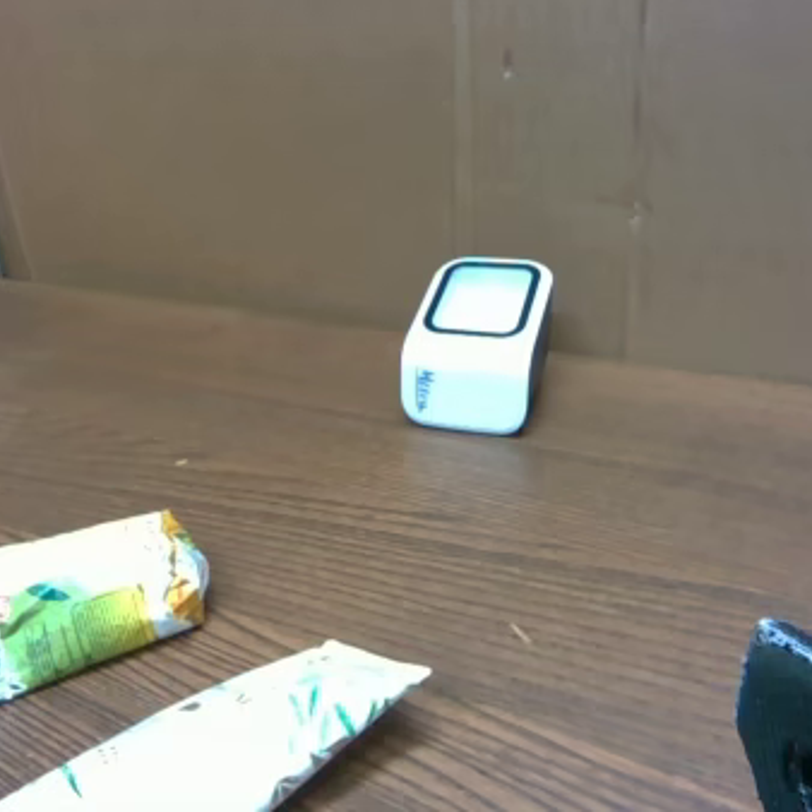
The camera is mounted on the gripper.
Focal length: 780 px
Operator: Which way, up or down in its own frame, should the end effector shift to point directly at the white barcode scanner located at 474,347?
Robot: down
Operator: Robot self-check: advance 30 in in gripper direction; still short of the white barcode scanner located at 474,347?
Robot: no
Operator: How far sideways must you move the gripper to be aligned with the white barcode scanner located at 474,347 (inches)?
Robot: right 2.9 in
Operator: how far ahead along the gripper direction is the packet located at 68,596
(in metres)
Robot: 0.201 m
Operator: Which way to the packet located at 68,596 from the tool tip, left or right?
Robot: left
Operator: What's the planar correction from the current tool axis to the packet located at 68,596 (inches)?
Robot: left 5.1 in, down 6.4 in
